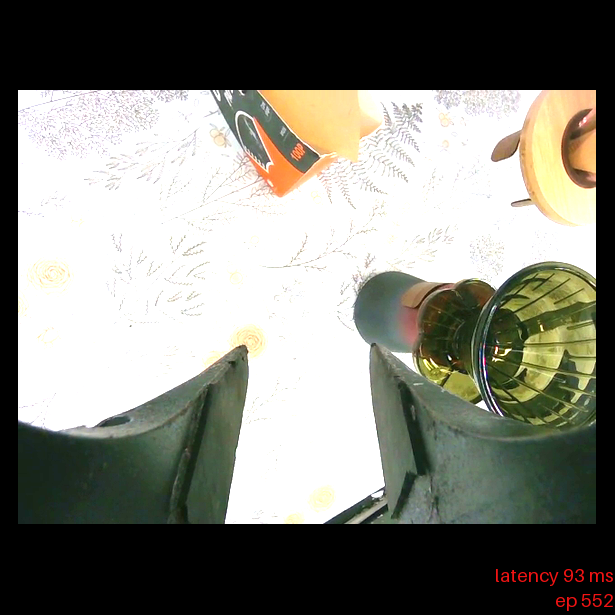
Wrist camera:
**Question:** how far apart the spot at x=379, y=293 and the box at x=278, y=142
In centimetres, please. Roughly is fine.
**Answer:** I'd say 18 centimeters.

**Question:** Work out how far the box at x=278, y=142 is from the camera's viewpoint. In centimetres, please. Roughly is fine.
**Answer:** Roughly 25 centimeters from the viewpoint.

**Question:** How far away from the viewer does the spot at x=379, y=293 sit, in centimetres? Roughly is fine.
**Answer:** About 36 centimeters.

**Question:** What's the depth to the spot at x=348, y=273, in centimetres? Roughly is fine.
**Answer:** Roughly 39 centimeters.

